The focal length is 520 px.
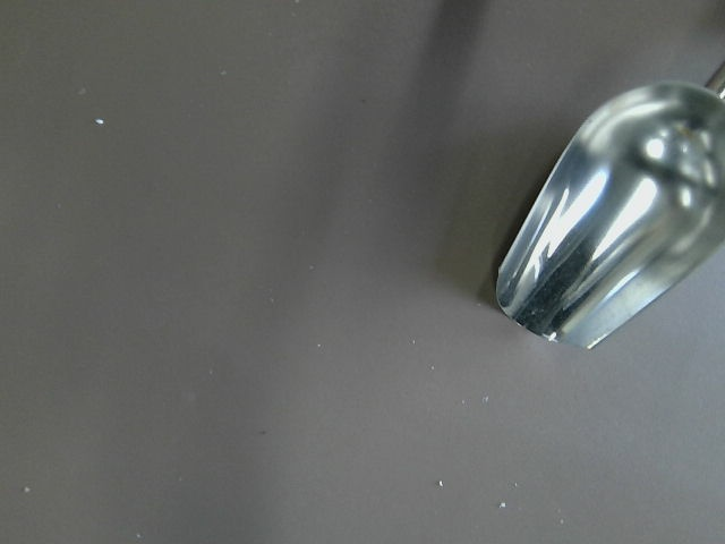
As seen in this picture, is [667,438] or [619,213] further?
[667,438]

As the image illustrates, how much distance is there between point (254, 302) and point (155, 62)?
14.0 cm

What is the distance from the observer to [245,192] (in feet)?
0.950

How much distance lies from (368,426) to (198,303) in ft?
0.388

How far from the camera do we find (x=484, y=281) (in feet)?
0.992

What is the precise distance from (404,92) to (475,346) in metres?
0.150

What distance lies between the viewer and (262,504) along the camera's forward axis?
0.970 ft

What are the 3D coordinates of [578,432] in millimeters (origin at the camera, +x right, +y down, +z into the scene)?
(127, 96, 309)

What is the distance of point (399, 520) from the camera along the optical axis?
302mm

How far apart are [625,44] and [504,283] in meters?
0.160

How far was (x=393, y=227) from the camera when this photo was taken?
297 mm

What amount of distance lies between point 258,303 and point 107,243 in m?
0.088

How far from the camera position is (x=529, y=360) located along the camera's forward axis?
1.003 ft

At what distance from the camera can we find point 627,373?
0.311m

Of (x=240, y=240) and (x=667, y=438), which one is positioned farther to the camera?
(x=667, y=438)

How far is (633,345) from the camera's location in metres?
0.311

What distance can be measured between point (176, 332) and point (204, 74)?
142mm

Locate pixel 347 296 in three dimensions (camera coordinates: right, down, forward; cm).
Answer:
(-0.9, 1.5, 29.6)

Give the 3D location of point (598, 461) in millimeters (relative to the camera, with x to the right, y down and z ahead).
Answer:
(140, 114, 311)

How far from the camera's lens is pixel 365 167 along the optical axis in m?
0.295
